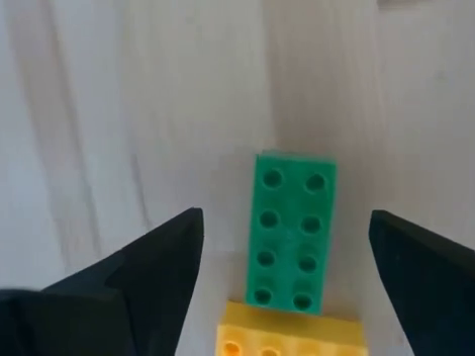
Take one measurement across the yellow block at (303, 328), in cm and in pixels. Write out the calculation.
Real size ≈ 6.5 cm
Edges: (217, 328), (362, 328)
Size in pixels = 362 - 217 = 145 px
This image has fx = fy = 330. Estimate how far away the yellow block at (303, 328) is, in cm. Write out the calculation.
Distance = focal length * real size / size in pixels = 330 * 6.5 / 145 = 14.8 cm
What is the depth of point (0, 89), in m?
0.156
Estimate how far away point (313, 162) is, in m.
0.122
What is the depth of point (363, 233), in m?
0.144
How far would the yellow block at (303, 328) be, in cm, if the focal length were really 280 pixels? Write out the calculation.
Distance = focal length * real size / size in pixels = 280 * 6.5 / 145 = 12.6 cm
